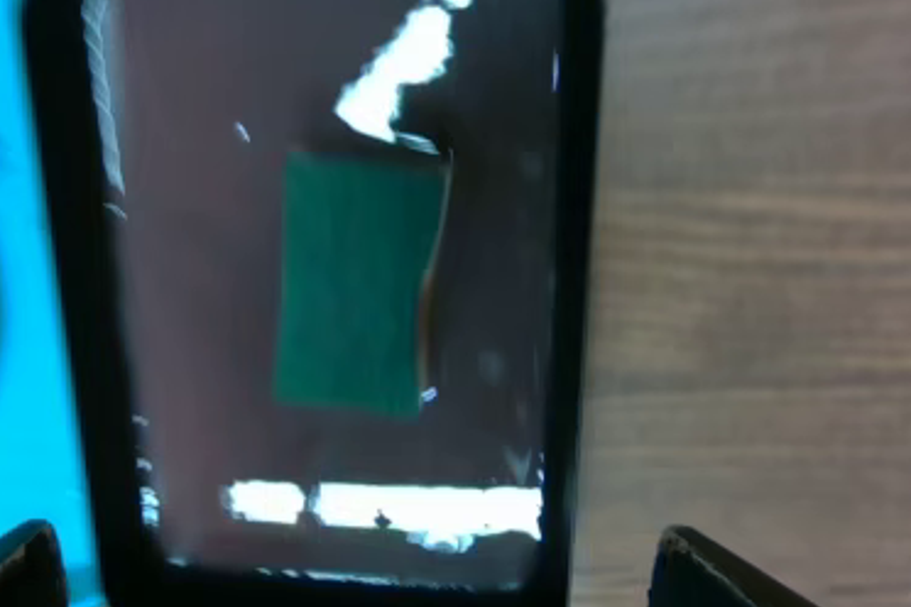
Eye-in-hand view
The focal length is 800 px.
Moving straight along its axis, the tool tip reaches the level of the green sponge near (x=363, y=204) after eighteen centimetres.
